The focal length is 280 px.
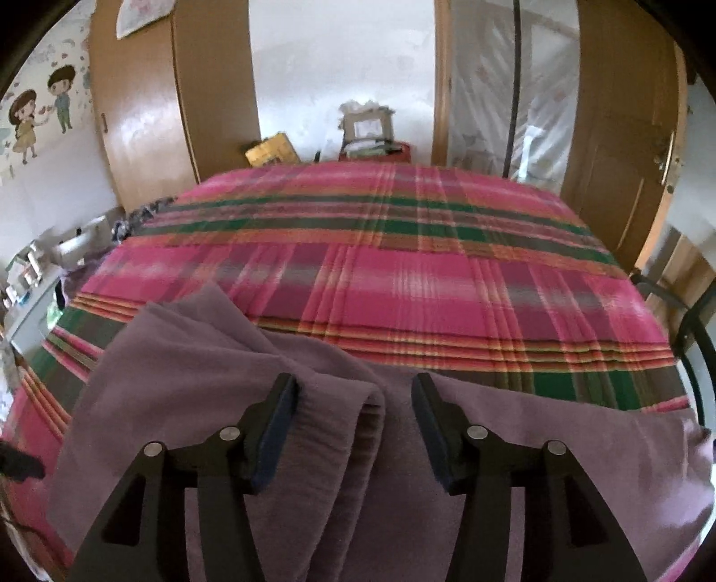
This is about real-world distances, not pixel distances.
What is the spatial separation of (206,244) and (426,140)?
1.235 m

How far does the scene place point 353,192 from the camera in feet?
1.225

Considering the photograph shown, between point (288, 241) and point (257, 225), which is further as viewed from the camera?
point (257, 225)

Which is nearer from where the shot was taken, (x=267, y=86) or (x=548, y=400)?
(x=548, y=400)

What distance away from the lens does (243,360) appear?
0.438ft

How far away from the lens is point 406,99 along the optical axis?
1.015 meters

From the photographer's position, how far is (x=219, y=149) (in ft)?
3.366

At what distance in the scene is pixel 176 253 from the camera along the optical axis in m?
0.285

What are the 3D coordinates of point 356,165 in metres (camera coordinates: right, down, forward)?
(-0.001, -0.269, 0.477)

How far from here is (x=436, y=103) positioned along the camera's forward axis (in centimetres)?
99.0

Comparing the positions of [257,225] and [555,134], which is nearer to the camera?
[257,225]

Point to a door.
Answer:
(627, 148)

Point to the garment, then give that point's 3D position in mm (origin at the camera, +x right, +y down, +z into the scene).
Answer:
[202, 372], at (-84, 35, 129)

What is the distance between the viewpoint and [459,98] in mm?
1119

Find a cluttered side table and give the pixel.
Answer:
(31, 269)

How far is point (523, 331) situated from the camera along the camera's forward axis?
7.21 inches

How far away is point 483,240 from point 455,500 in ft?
0.851

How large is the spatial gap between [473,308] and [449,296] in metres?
0.022

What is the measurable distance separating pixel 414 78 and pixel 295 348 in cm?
135.7

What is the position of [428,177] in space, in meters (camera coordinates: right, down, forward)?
(0.122, -0.223, 0.427)
